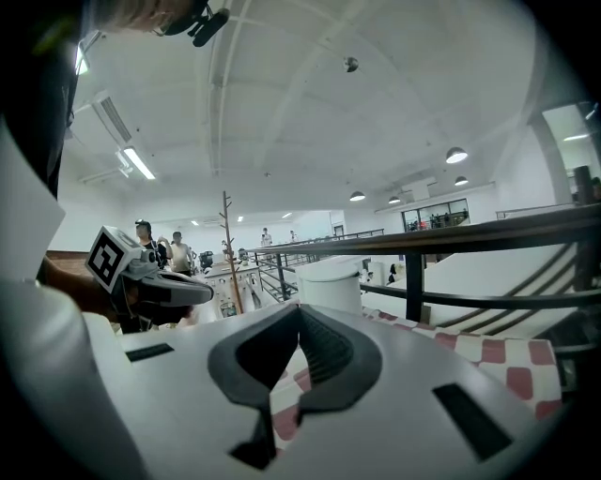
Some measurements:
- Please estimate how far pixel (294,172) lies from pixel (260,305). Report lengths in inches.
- The distance is about 166.4 in.
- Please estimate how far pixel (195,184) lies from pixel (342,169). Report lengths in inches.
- The distance is about 196.8 in.
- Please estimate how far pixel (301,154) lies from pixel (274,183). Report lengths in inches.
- The distance is about 52.2 in.
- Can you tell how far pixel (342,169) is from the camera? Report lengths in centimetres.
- 488.1 cm or so.
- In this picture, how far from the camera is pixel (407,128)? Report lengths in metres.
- It's 2.699 m away.
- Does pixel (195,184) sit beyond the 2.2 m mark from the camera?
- Yes.
